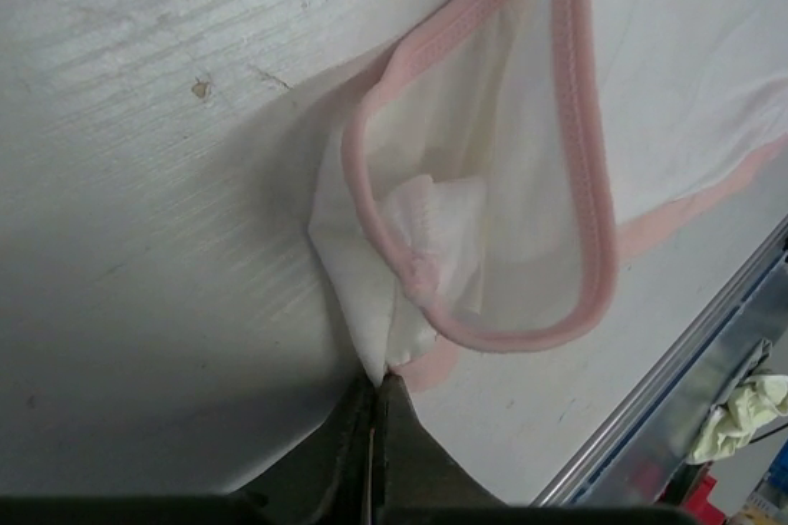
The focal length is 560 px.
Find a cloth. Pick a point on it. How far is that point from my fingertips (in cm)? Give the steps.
Where the fingertips would meet: at (380, 381), depth ~ 14.8 cm
Cloth: at (764, 398), depth ~ 77.3 cm
Forward = object depth - fingertip depth = 77.3 - 14.8 = 62.5 cm
Right of the fingertips ~ 50.1 cm
Down from the fingertips ~ 12.8 cm
Straight-line distance = sqrt(forward**2 + right**2 + down**2) = sqrt(62.5**2 + 50.1**2 + 12.8**2) = 81.1 cm
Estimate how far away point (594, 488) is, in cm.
44.3
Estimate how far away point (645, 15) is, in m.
0.158
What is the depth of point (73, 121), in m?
0.072
